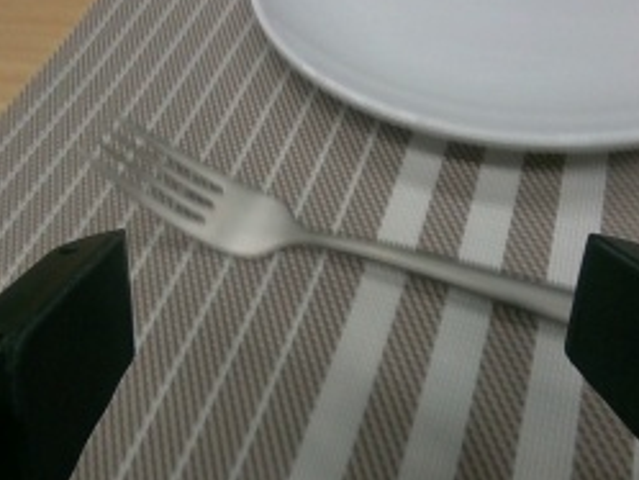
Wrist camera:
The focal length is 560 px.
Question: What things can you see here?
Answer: A fork, a white plate, a striped placemat, a wooden surface and two dark gripper fingers.

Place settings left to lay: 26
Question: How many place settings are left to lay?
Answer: 26 place settings

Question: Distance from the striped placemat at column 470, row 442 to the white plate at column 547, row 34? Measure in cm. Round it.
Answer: 14 centimeters.

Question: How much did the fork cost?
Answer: I can't tell the fork's price from a photo.

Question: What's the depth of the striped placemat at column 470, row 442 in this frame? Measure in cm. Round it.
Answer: 13 centimeters.

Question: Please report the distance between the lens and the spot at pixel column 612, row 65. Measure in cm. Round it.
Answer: 18 centimeters.

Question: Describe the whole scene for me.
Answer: A metal fork lies on a striped brown and white placemat, with part of a white plate above it. A bit of light wooden surface shows in the top left corner. Two dark gripper fingers come in from the left and right edges.

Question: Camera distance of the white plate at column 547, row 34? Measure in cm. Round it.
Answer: 20 centimeters.

